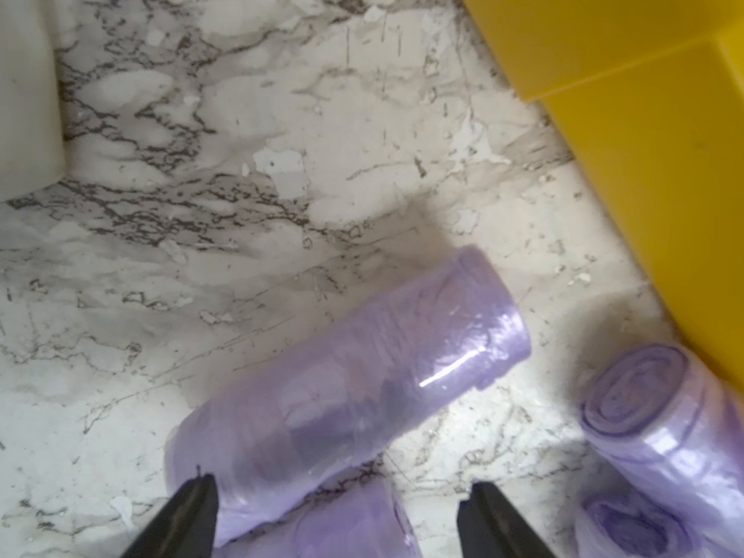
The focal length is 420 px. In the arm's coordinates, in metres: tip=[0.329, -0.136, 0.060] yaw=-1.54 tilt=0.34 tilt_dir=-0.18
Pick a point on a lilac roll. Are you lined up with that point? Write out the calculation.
Lilac roll: at (318, 412)
Going straight down, the gripper lands at: (330, 457)
Error right in the image ≈ -0.004 m
Error up in the image ≈ 0.011 m
Image right, in the arm's axes = (cos(yaw), sin(yaw)) = (cos(-1.54), sin(-1.54)) = (0.031, -1.000)
Image up, in the arm's axes = (-sin(yaw), cos(yaw)) = (1.000, 0.031)
Move = error right × image right + error up × image up = -0.004 × (0.031, -1.000) + 0.011 × (1.000, 0.031) = (0.011, 0.004) m
New position = tip + move = (0.329, -0.136) + (0.011, 0.004) = (0.340, -0.132) m
Distance to move = √(0.011² + 0.004²) = 0.012 m
Lined up (within 0.02 m)? 0.012 < 0.02, so yes
